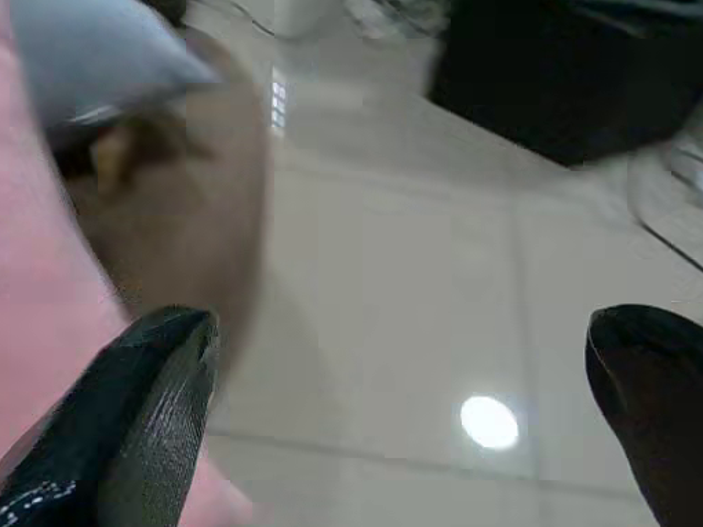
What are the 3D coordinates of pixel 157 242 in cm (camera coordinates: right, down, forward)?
(-17.0, -1.9, 49.5)

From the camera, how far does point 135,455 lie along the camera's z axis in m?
0.066

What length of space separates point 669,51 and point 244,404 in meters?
1.017

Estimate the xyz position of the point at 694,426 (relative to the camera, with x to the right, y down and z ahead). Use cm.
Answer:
(4.6, 2.2, 7.4)

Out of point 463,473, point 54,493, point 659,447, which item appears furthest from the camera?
point 463,473

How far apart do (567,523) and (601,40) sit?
83.7 centimetres

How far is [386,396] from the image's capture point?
0.851 m

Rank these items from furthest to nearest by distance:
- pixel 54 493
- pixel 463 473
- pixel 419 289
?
pixel 419 289 > pixel 463 473 > pixel 54 493

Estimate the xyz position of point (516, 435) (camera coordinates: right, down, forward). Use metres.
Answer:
(0.247, 0.258, 0.833)

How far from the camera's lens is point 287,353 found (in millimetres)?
876

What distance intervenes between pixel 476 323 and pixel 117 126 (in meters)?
0.650

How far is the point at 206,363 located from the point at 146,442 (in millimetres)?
30

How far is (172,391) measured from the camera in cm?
7.8

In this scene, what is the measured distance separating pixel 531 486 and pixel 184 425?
813 mm

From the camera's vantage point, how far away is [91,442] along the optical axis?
0.200ft

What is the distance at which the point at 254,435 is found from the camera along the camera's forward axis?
0.800 meters

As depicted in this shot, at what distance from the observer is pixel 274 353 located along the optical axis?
874 millimetres

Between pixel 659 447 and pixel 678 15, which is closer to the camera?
pixel 659 447

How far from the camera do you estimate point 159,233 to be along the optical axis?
49.8 cm

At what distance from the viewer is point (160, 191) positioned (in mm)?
516

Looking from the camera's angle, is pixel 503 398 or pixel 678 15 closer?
pixel 503 398

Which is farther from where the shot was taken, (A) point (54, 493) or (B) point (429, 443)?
(B) point (429, 443)

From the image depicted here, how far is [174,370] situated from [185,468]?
19 millimetres
